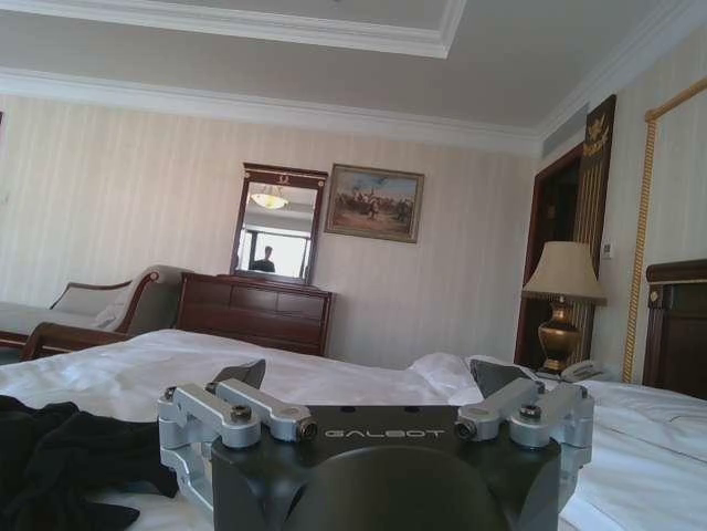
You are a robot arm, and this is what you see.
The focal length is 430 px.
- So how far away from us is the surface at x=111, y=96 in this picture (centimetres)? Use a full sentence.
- Looking through the camera, the surface at x=111, y=96 is about 389.2 cm away.
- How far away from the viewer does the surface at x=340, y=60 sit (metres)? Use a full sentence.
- Looking through the camera, the surface at x=340, y=60 is about 3.026 m away.
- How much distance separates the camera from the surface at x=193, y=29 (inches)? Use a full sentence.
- The z-distance from the camera to the surface at x=193, y=29 is 113.3 in.
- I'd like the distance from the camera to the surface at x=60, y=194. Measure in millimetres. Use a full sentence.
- Relative to the camera, the surface at x=60, y=194 sits at a depth of 3856 mm.
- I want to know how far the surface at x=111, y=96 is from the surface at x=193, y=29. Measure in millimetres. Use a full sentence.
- The vector from the surface at x=111, y=96 to the surface at x=193, y=29 has a length of 1513 mm.
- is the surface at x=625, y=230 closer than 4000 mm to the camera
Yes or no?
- Yes.
